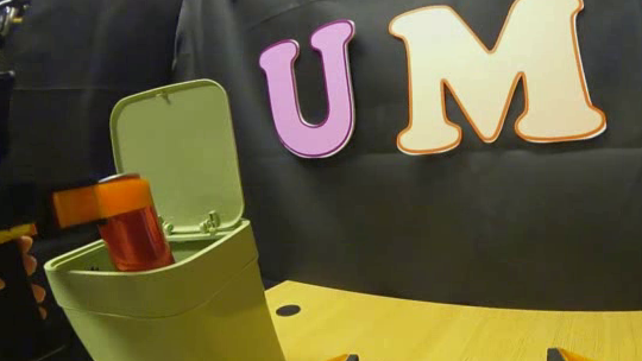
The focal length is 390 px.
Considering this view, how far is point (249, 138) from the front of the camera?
3.115 ft

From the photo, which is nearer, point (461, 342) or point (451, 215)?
point (461, 342)

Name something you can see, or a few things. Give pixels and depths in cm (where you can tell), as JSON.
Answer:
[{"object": "lid", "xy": [176, 146], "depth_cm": 48.8}, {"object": "bin", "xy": [171, 318], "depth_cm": 30.1}, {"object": "can", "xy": [132, 235]}]

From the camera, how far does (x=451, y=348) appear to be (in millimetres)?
518

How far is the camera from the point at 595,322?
46.3cm

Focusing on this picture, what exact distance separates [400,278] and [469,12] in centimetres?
60.5

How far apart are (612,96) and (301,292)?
0.780 m

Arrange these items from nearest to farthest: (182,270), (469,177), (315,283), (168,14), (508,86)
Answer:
(182,270) → (508,86) → (469,177) → (315,283) → (168,14)

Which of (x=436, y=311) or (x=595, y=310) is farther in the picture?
(x=436, y=311)

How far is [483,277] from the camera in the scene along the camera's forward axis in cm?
62.7

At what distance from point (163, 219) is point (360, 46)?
0.517 m

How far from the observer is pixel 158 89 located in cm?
46.2

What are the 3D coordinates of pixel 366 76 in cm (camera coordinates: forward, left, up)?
(72.4, -8.1, 23.3)

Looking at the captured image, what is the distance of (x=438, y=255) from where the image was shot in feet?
2.223

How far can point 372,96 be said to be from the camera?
28.38 inches

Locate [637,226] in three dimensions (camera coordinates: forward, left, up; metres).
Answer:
(0.444, -0.495, -0.086)

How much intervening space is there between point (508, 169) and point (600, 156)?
0.161 meters

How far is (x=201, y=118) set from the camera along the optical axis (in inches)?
18.62
